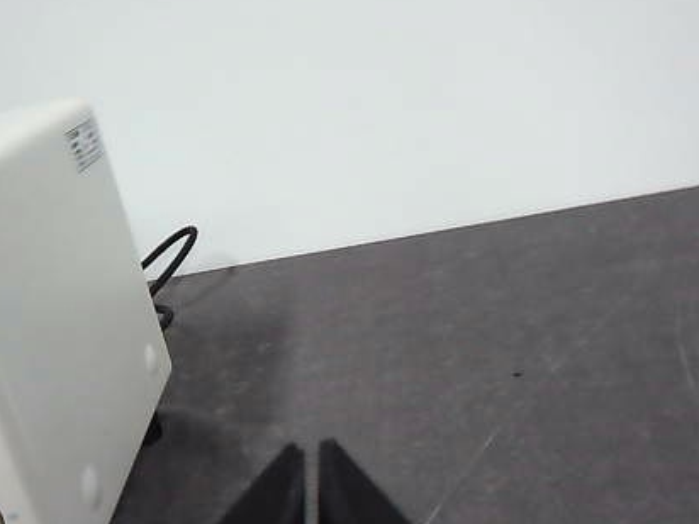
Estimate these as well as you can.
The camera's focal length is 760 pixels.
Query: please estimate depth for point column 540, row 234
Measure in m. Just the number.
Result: 0.678
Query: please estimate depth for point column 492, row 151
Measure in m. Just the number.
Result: 0.706
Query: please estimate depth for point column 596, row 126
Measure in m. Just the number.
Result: 0.698
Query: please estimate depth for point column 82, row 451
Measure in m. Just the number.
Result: 0.332
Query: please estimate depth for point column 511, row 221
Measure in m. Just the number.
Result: 0.725
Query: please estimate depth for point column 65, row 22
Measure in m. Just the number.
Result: 0.656
